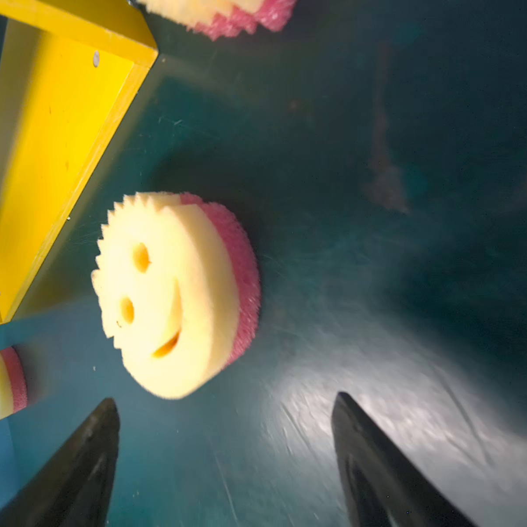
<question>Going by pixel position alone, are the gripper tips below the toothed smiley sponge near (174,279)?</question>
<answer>Yes.</answer>
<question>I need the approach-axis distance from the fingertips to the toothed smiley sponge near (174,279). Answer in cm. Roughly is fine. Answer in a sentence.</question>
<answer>The axial distance from the jaws to the toothed smiley sponge near (174,279) is 5cm.</answer>
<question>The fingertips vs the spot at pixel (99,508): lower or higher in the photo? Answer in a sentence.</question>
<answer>In the photo, the fingertips appear higher than the spot at pixel (99,508).</answer>
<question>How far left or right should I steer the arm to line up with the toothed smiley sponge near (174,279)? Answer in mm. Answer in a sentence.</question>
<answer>Seen from the wrist camera, the toothed smiley sponge near (174,279) is offset from the fingertips by 19mm to the left.</answer>
